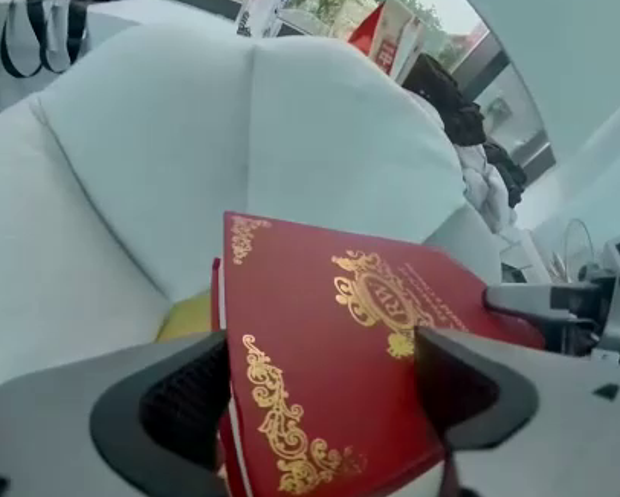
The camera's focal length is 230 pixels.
The point at (274, 90) is it farther from camera than the point at (420, 94)? Reply YES or NO. -> NO
How far does the point at (390, 314) lie from the point of view of this shot? Tell me briefly. -> That's 132 millimeters.
Pick the nearer of the point at (513, 354) and the point at (500, 173). Tell me briefly. -> Going with the point at (513, 354).
distance from camera to the point at (155, 243)? Tell me briefly. -> 241 millimeters.
